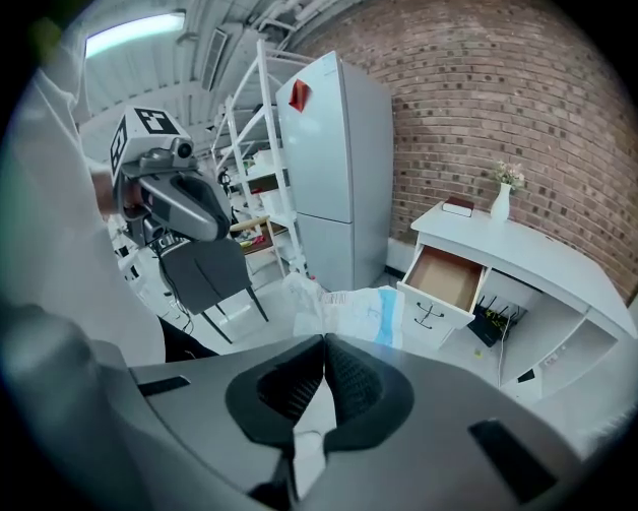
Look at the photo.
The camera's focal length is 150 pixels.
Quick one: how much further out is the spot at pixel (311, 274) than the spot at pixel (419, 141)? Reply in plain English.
Looks like 25.4 inches.
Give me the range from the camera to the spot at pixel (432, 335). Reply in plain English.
28.8 inches, roughly.
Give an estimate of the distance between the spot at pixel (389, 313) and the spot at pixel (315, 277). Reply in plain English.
Estimated: 50.7 inches.
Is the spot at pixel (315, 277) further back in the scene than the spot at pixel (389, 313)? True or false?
True.
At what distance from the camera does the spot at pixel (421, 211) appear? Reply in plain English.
Approximately 39.8 inches.
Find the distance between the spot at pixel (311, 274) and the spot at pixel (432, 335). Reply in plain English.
Just about 42.3 inches.
